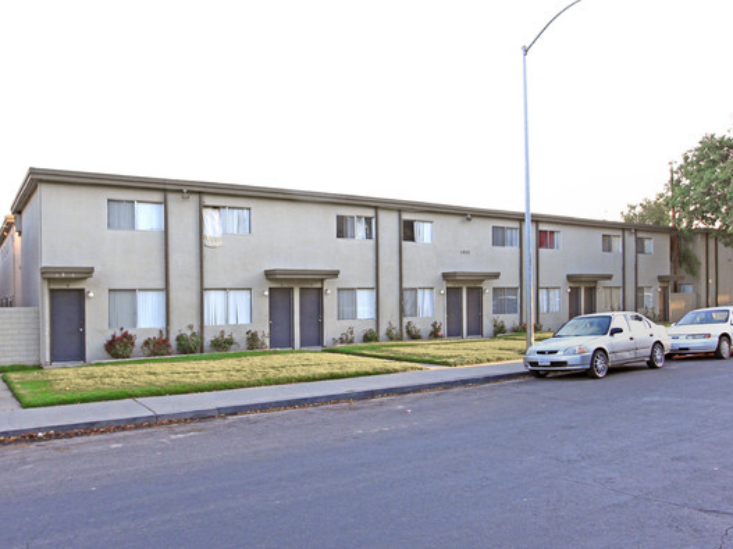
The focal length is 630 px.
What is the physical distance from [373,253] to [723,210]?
70.0ft

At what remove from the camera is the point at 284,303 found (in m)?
23.2

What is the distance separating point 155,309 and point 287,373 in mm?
7724

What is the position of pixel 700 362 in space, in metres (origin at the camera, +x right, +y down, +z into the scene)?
(9.45, 2.48, 17.98)

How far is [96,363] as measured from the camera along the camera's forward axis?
18.5m

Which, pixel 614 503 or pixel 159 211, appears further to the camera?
pixel 159 211

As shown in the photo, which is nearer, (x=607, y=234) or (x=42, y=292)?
(x=42, y=292)

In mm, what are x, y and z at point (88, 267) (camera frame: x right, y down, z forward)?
(-8319, -209, 18858)

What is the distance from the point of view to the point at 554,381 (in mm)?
14557

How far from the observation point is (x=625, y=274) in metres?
36.1

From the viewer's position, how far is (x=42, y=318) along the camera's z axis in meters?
18.5

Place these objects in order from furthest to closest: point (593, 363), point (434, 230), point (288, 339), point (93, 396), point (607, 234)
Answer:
point (607, 234), point (434, 230), point (288, 339), point (593, 363), point (93, 396)

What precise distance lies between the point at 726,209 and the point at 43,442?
35678mm

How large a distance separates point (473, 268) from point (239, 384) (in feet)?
57.5

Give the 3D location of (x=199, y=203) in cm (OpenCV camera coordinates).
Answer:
(-563, -239, 2129)

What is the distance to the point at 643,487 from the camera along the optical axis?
20.0 ft

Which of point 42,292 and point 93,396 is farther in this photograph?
point 42,292

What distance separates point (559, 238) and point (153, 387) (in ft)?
81.6

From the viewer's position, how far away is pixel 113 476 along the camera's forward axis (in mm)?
6975

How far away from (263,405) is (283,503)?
5756 millimetres

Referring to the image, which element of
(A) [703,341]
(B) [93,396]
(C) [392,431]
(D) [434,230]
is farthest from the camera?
(D) [434,230]

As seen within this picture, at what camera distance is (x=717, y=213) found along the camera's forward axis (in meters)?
35.2

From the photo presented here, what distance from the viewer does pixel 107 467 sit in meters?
7.37
